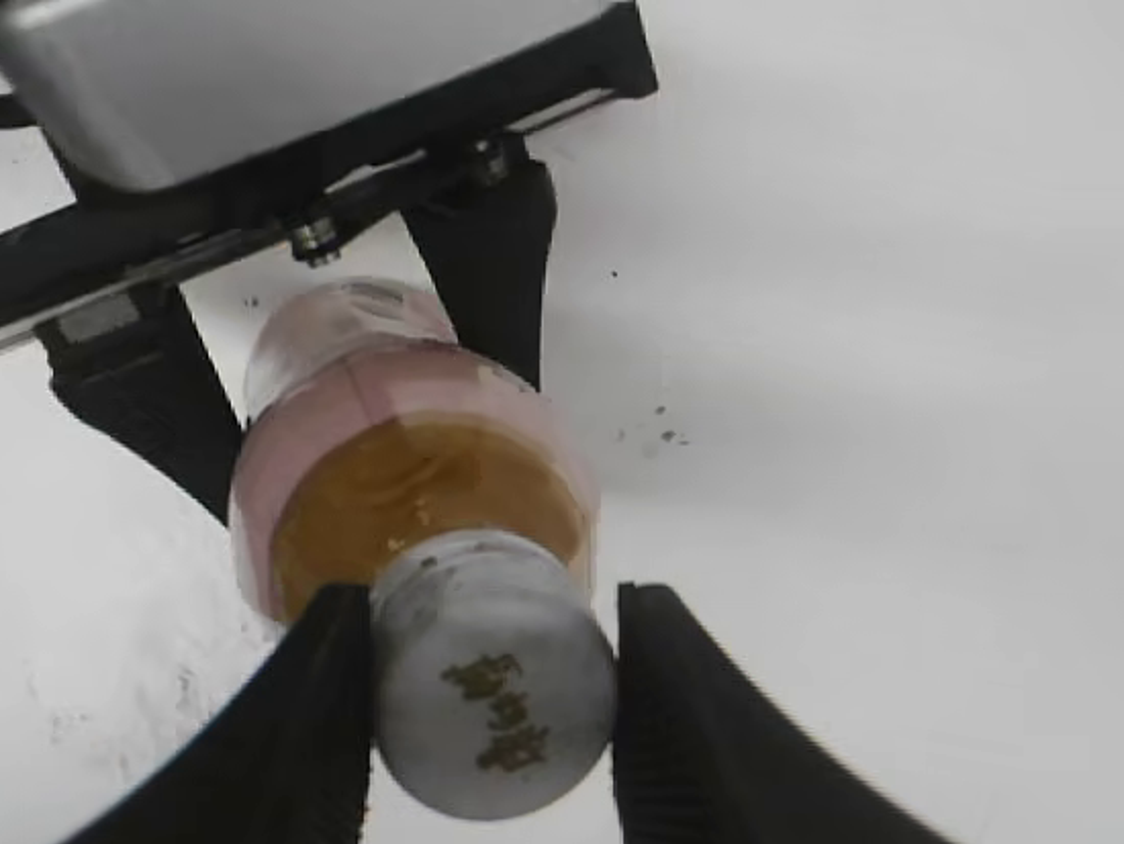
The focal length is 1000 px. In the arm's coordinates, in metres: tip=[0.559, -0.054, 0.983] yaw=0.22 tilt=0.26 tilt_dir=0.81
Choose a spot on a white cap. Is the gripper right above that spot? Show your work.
White cap: pixel (497, 677)
Spot straight below the gripper: (498, 662)
Error right in the picture ≈ -0.002 m
Error up in the picture ≈ 0.003 m
Picture right, in the arm's axes = (cos(yaw), sin(yaw)) = (cos(0.22), sin(0.22)) = (0.976, 0.218)
Picture up, in the arm's axes = (-sin(yaw), cos(yaw)) = (-0.218, 0.976)
Move = error right × picture right + error up × picture up = -0.002 × (0.976, 0.218) + 0.003 × (-0.218, 0.976) = (-0.003, 0.002) m
Target = tip + move = (0.559, -0.054) + (-0.003, 0.002) = (0.556, -0.052) m
Distance to move = √((-0.003)² + 0.002²) = 0.004 m
Lined up (within 0.02 m)? 0.004 < 0.02, so yes
